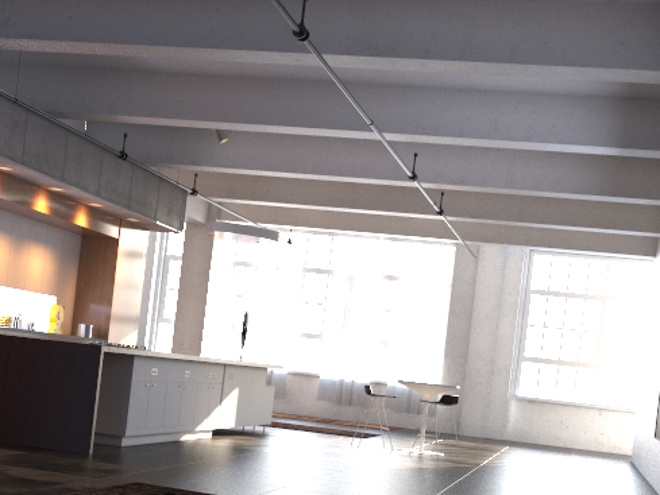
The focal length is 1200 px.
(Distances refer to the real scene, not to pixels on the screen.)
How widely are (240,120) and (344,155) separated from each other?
2.98 meters

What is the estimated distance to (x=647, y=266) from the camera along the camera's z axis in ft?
76.1

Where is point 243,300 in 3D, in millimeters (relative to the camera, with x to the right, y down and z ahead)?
(-1781, 1087, 24584)

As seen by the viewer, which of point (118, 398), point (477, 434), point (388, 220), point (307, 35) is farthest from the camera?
point (477, 434)

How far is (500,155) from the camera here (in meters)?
15.2

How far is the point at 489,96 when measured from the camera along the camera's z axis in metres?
12.4

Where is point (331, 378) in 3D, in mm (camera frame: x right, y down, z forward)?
(28, 2605, 23669)

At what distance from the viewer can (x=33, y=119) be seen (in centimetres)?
1262

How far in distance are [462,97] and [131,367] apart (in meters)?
4.31

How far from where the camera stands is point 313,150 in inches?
618

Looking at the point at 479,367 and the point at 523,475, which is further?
the point at 479,367

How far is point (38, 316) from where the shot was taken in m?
15.9

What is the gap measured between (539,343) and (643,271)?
7.84 feet

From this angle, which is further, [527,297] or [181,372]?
[527,297]

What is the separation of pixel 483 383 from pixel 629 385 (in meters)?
2.78

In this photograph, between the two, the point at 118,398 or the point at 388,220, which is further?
the point at 388,220

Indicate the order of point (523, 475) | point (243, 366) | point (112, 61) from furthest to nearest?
1. point (243, 366)
2. point (523, 475)
3. point (112, 61)

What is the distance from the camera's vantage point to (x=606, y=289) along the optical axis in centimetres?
2330

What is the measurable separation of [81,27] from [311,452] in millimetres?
5756

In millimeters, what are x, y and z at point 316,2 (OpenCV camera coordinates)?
(-114, -1948, 9791)

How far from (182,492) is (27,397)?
9.75 ft

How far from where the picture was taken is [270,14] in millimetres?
9860

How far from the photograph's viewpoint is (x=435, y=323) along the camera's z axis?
23565mm
